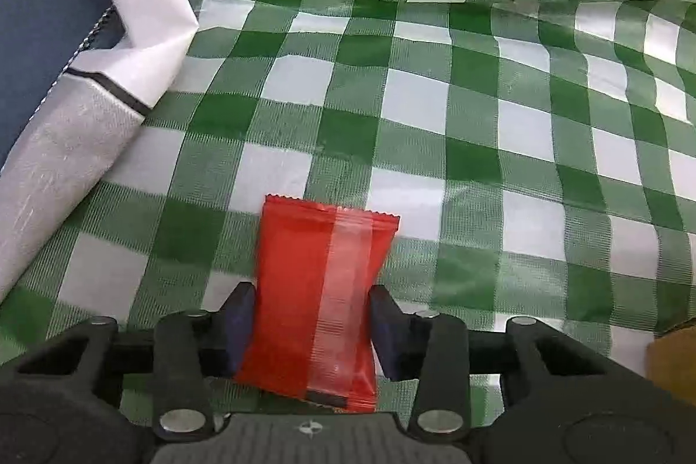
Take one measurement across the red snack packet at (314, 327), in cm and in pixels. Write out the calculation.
True span ≈ 6.6 cm
Edges: (302, 400), (335, 205)
Span in the image = √((335 - 302)² + (400 - 205)²) = 198 px
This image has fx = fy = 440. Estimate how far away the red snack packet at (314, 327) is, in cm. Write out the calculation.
Depth = focal length × true span / span in the image = 440 × 6.6 / 198 = 14.7 cm
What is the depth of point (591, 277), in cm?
16.8
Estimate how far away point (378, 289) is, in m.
0.135
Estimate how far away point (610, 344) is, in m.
0.153
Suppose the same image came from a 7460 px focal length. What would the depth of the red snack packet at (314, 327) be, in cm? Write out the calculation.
Depth = focal length × true span / span in the image = 7460 × 6.6 / 198 = 248.7 cm
